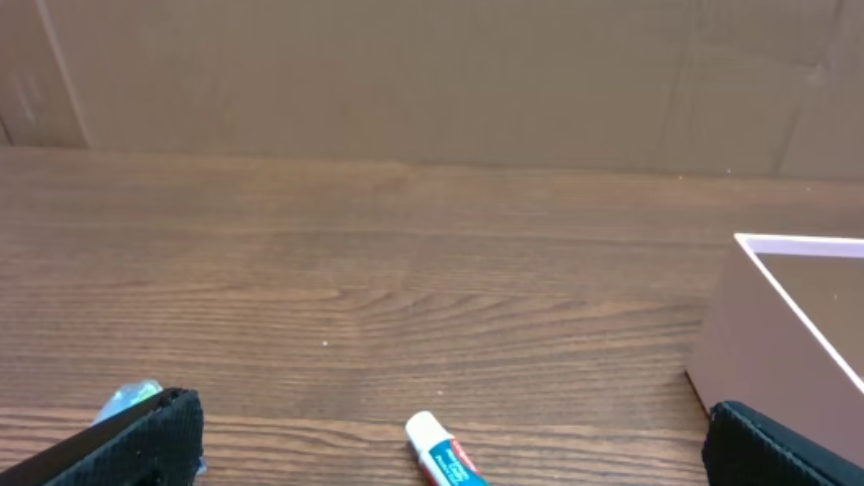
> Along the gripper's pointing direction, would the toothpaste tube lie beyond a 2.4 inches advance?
Yes.
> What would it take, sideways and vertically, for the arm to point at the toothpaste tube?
You'd go 0.2 inches to the right and 5.4 inches down.
